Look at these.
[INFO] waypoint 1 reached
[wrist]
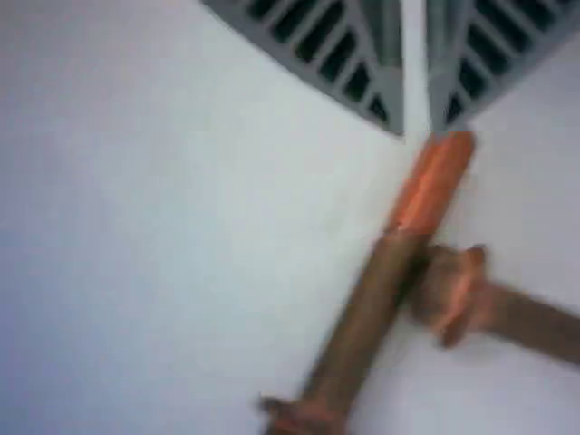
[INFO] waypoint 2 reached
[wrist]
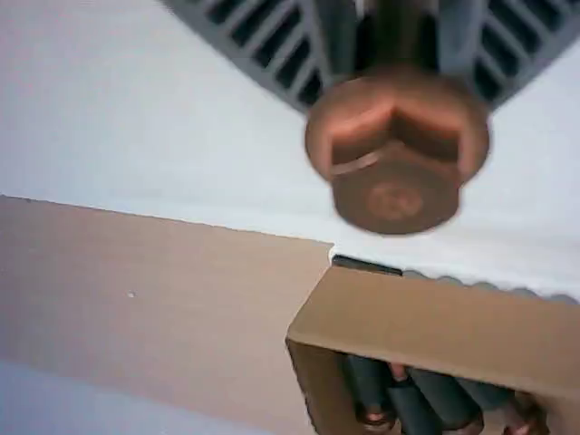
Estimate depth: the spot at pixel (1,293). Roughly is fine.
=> Around 0.23 m
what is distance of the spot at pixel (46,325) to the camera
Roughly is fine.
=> Around 0.23 m
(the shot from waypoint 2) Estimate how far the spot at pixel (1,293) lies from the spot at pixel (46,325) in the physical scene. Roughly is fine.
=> Around 0.03 m
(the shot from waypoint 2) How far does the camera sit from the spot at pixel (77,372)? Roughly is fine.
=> Around 0.21 m
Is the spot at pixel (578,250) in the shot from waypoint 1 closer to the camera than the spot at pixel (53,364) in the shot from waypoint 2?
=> Yes
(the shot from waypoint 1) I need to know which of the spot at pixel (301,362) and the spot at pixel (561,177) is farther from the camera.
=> The spot at pixel (301,362)
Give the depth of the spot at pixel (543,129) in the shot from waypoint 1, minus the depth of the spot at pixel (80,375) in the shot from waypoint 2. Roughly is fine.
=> -0.04 m
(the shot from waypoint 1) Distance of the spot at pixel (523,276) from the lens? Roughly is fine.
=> Around 0.19 m
